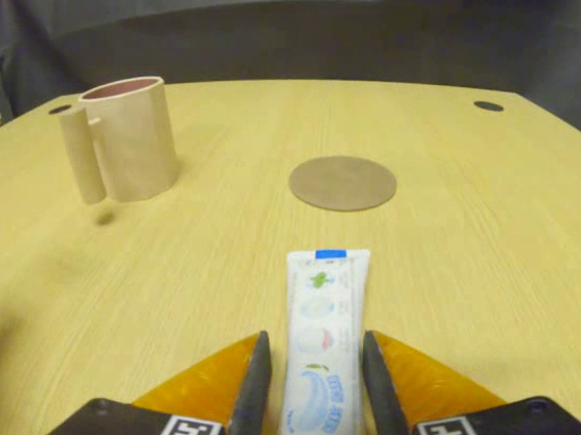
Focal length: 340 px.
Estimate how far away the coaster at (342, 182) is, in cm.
29.6
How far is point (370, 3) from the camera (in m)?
0.566
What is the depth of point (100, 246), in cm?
20.7
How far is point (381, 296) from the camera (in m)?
0.181
